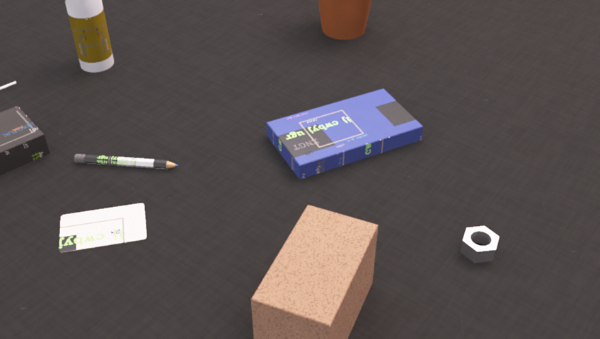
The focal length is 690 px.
Operator: Seen from the camera, which is farther off, the box seen at [317, 279] or the pencil seen at [123, 161]?
Robot: The pencil
Operator: Let me know the depth of the nut seen at [480, 238].
Robot: About 27.3 inches
Operator: What depth would a depth sensor at the camera report for the spot at pixel [352, 283]?
Robot: About 22.3 inches
